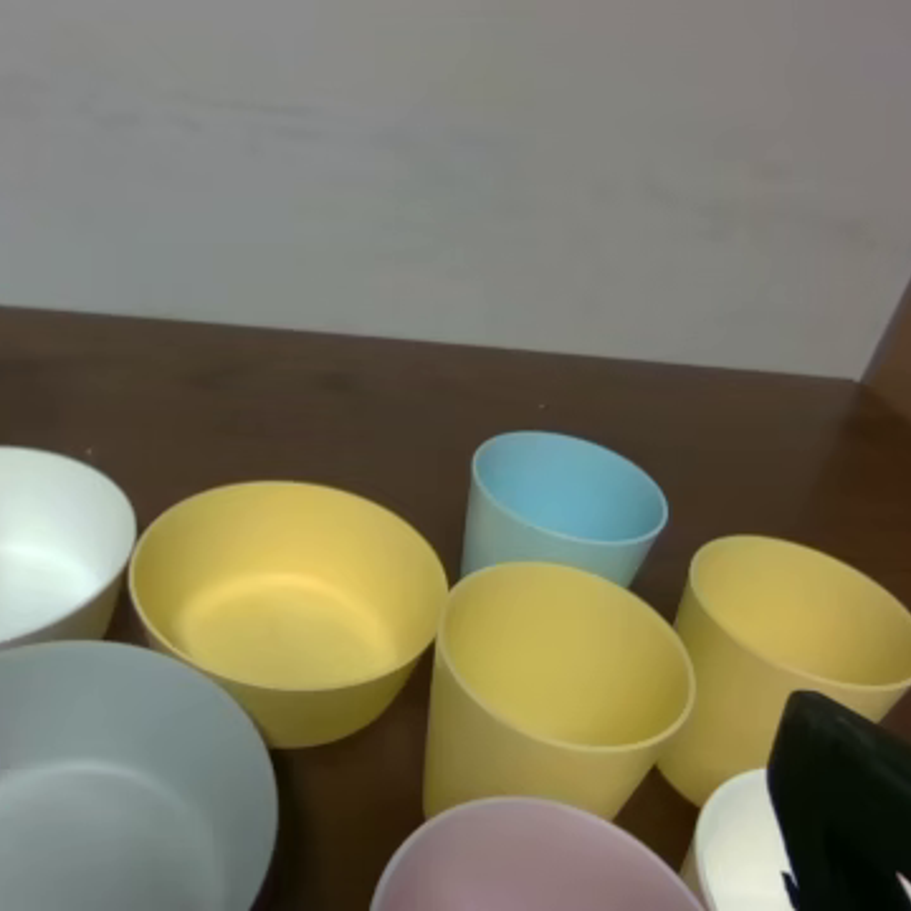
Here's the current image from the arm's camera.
which is closer to the gripper fingertips, the blue cup at pixel <568, 504> or the yellow cup at pixel <563, 684>?
A: the yellow cup
B: the blue cup
A: the yellow cup
To reach the yellow bowl at pixel <287, 583>, which way would the yellow cup at pixel <563, 684> need to slide across the image, right or left?
A: left
B: right
A: left
Picture the gripper moving 15 inches forward the way it points: would its fingertips end up past the yellow bowl at pixel <287, 583>?
A: Yes
B: No
A: Yes
